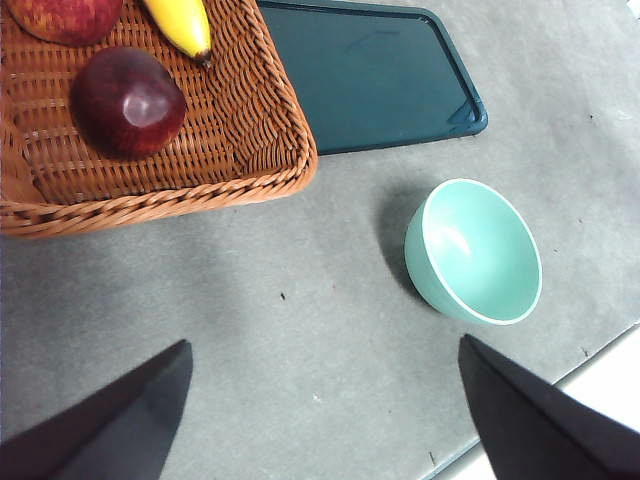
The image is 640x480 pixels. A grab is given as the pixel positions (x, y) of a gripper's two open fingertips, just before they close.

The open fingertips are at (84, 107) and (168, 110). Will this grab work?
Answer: No

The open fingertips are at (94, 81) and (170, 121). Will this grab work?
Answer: No

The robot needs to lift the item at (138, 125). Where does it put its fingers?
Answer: [[49, 89], [198, 131]]

